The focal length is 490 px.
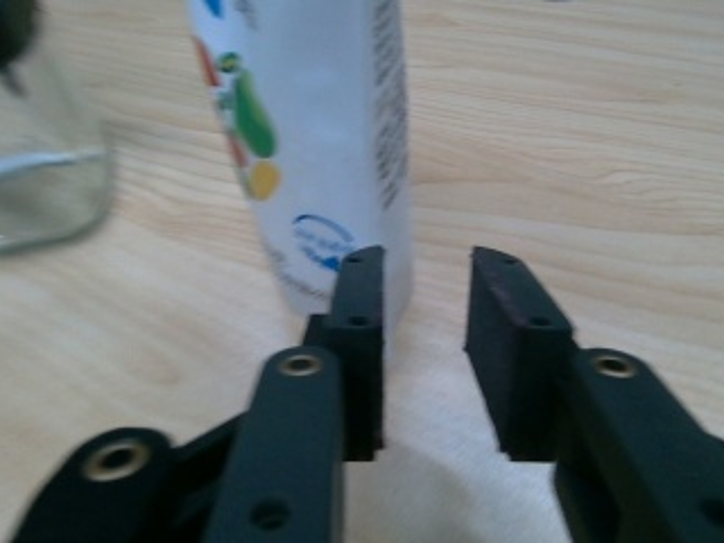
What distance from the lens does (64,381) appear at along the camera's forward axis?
5.92 inches

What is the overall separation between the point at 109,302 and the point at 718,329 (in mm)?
199

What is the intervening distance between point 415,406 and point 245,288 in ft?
0.24

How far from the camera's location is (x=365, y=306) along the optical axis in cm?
7.8

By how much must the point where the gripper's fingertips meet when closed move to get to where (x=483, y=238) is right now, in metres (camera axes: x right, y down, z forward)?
(0.032, -0.016, 0.071)

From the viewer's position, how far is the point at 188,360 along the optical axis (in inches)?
6.01

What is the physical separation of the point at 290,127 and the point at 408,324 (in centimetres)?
7.3

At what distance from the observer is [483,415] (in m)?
0.13

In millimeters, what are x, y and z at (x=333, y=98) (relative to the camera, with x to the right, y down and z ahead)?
(-5, -31, 88)

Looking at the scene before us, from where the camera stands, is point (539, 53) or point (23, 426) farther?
point (539, 53)

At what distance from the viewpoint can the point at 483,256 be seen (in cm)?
9.4

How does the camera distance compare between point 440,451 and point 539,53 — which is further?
point 539,53

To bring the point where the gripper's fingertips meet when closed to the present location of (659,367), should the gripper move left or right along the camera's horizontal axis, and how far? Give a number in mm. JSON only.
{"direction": "right", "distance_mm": 73}

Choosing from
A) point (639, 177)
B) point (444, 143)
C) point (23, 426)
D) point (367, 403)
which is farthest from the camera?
point (444, 143)

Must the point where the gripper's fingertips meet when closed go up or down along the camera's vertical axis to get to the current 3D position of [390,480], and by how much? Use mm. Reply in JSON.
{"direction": "down", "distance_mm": 49}

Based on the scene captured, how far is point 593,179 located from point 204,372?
0.551 ft

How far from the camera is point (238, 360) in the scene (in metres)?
0.15

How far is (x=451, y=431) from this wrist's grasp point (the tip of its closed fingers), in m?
0.04

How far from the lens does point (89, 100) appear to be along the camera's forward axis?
10.96 inches

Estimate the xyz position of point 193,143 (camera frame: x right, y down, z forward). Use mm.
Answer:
(-81, -62, 240)

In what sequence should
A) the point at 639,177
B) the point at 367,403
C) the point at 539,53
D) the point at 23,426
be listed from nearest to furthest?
the point at 367,403
the point at 23,426
the point at 639,177
the point at 539,53

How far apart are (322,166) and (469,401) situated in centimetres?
7.6

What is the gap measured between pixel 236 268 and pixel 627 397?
0.470ft

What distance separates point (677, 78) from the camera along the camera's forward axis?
10.05 inches

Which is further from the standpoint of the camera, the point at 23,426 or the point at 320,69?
the point at 23,426

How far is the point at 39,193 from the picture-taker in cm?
21.8

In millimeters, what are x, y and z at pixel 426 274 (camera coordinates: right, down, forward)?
(23, 1, 170)
